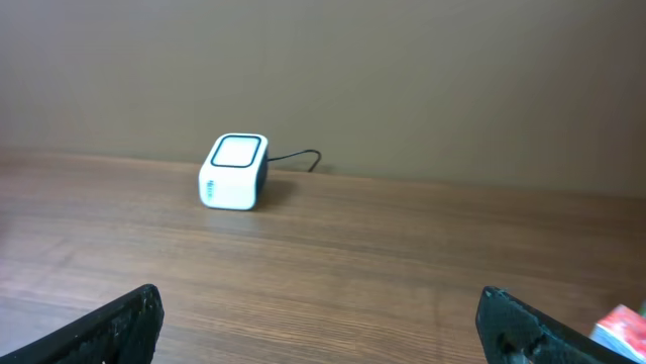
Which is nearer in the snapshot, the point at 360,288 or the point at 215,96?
the point at 360,288

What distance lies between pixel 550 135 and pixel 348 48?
0.384 metres

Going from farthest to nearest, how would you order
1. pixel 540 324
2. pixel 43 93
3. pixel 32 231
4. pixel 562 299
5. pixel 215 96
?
pixel 43 93 > pixel 215 96 > pixel 32 231 > pixel 562 299 > pixel 540 324

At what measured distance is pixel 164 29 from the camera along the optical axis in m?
0.599

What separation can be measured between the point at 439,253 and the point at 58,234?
0.523 m

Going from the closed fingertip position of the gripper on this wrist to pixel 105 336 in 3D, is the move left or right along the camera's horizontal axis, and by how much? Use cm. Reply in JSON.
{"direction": "left", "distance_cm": 4.7}

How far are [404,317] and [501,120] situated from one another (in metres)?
0.414

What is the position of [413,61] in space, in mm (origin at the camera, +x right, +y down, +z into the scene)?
(158, -202, 553)

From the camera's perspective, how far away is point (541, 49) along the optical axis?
0.515 metres

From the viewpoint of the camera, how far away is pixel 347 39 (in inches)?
21.88

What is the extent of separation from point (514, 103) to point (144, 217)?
2.064 ft

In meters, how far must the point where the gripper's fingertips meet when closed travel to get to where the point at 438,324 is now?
0.277

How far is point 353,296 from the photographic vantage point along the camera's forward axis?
0.354 metres

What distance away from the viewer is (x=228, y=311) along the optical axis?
33.1 centimetres

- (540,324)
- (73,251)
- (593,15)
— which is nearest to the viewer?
(540,324)

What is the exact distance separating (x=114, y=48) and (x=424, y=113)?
1.975 feet

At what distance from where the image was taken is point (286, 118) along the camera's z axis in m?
0.632

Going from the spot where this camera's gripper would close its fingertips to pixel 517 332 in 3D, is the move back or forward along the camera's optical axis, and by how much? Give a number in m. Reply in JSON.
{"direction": "back", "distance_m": 0.019}

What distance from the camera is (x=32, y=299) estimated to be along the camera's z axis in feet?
1.124

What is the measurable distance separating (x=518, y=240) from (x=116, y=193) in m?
0.642

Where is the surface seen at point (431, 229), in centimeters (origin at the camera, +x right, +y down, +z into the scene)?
(16.2, 7.0, 47.6)

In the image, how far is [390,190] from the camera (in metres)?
0.588

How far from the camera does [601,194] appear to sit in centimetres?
58.6

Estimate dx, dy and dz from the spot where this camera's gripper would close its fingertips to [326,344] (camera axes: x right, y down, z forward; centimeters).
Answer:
(0.6, 11.5, 20.5)

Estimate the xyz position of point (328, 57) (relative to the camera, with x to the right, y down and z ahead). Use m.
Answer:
(0.015, -0.216, 0.572)

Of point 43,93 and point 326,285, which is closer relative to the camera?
point 326,285

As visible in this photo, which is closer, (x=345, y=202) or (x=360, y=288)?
(x=360, y=288)
